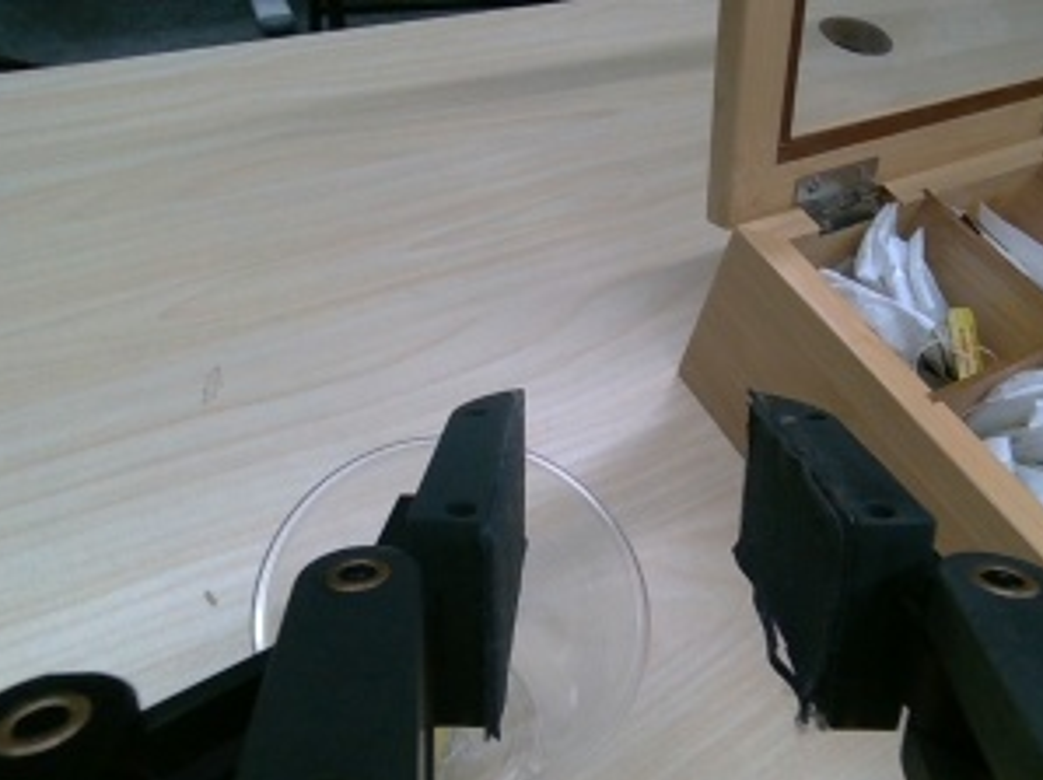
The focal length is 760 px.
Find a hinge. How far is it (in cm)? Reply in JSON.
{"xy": [838, 194], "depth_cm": 26.2}
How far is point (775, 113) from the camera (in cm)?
23.3
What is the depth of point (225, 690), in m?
0.066
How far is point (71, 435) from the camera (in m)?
0.252
